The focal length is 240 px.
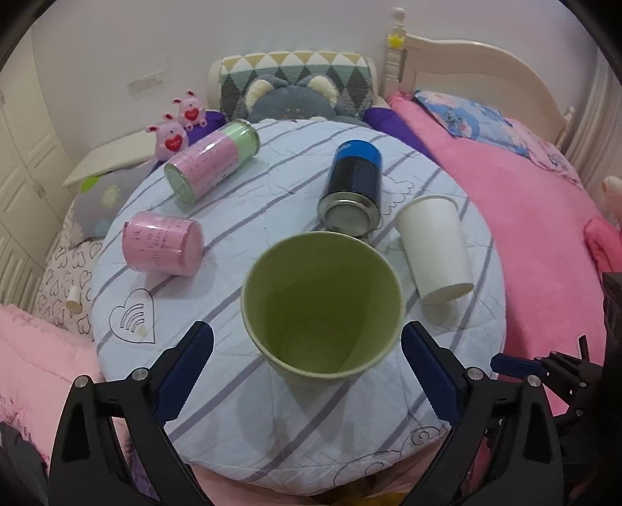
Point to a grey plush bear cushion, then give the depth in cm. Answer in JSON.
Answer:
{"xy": [289, 99], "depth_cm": 76.8}

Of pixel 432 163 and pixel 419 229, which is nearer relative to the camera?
pixel 419 229

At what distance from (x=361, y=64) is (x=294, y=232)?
102.4 centimetres

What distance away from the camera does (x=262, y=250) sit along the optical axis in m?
0.250

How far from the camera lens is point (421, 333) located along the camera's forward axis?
0.308ft

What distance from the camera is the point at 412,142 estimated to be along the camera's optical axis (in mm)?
699

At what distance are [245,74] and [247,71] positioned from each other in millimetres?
14

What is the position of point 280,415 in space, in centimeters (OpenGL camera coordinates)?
(-1.9, -12.4, -15.6)

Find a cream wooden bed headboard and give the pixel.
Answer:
(466,74)

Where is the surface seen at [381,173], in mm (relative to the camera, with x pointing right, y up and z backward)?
(88, 95, -258)

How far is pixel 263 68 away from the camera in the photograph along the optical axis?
78.6cm

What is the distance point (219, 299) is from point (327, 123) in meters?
0.399

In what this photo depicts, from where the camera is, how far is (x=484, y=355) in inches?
6.82

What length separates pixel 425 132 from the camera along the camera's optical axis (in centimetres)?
76.2

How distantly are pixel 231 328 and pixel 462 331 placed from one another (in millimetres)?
219

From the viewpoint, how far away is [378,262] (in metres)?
0.126

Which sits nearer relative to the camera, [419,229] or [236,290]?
[419,229]

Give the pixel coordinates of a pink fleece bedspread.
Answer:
(516, 218)

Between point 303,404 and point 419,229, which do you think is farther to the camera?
point 419,229

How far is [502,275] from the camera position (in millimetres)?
229
